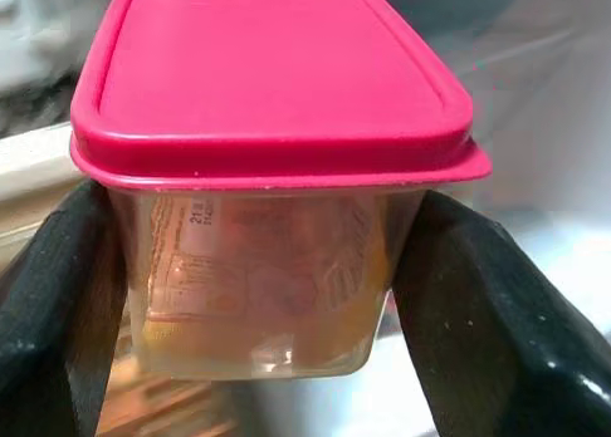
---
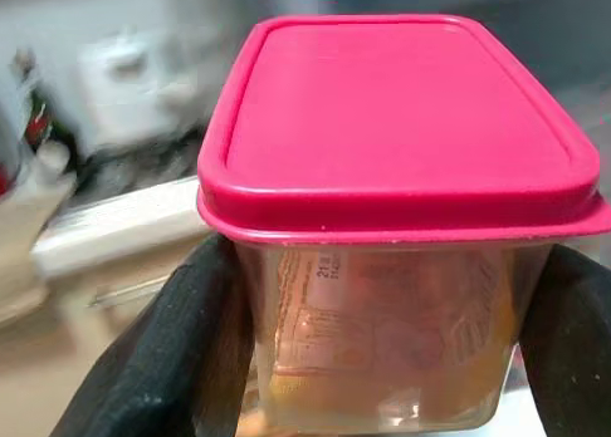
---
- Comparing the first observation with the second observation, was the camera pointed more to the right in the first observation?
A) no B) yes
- B
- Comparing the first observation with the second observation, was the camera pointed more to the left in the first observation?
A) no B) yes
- A
